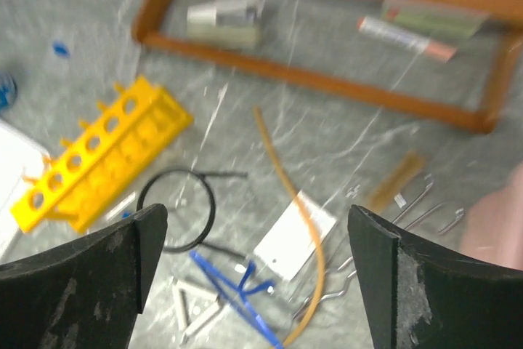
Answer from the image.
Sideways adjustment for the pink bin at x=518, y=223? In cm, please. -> 18.8 centimetres right
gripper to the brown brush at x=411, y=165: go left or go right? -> Right
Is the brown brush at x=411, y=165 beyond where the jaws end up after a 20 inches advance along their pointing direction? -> No
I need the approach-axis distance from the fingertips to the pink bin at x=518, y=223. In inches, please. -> 1.5 inches
